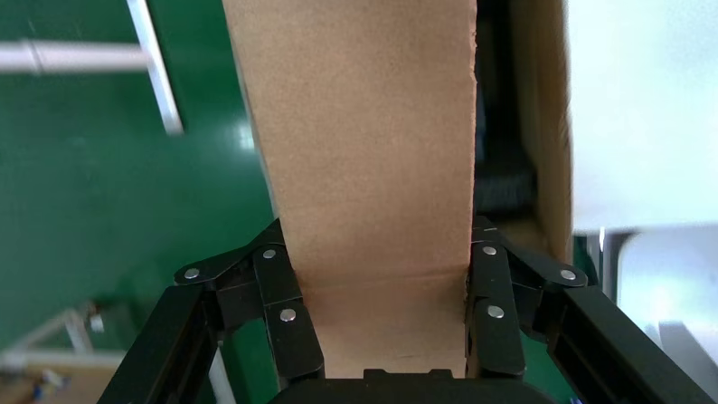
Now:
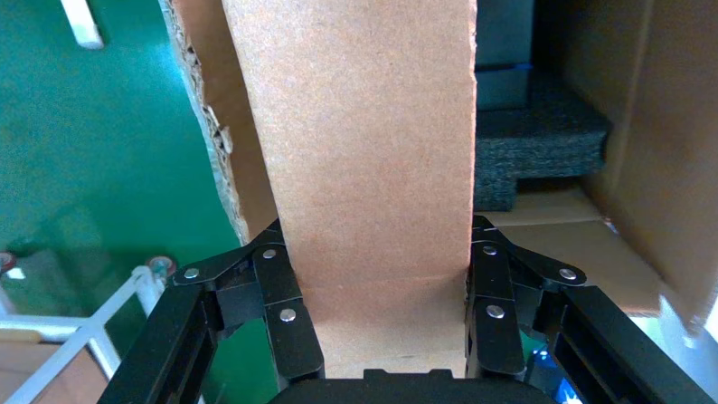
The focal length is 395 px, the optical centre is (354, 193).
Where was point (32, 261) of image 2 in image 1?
[110, 313]
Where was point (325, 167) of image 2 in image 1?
moved
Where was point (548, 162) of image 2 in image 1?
[494, 199]
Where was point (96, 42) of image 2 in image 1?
[178, 129]
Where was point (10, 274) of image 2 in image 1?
[93, 321]
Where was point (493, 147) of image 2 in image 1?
hidden
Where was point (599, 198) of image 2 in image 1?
[538, 225]
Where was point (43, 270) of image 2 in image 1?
[118, 320]
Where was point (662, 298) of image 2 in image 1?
hidden
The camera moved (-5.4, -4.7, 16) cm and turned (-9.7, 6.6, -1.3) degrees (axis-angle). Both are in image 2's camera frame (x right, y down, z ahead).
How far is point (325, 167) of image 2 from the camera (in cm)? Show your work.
In image 1: it moved, so can't triangulate
Depth by eye ≈ 10.3 cm
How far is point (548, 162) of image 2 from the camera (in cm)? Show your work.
In image 1: (494, 199)
Lens distortion: small
Without the rotation = (494, 199) rotated by (9.7, -6.6, 1.3) degrees = (446, 135)
Parallax in x = 446 - 548 = -102 px
Pixels from centre = 446 - 354 = 92 px
Depth = (focal length × move right - pixels from centre × move ahead) / parallax = (395 × (-5.4) - 92 × 16) / (-102) = (-2133 - 1472) / (-102) = -3605 / (-102) = 35.3 cm
